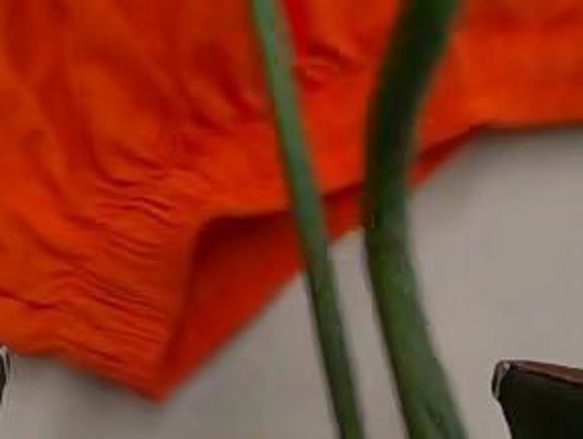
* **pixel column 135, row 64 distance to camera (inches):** 7
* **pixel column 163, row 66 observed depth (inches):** 7
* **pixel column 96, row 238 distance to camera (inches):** 7
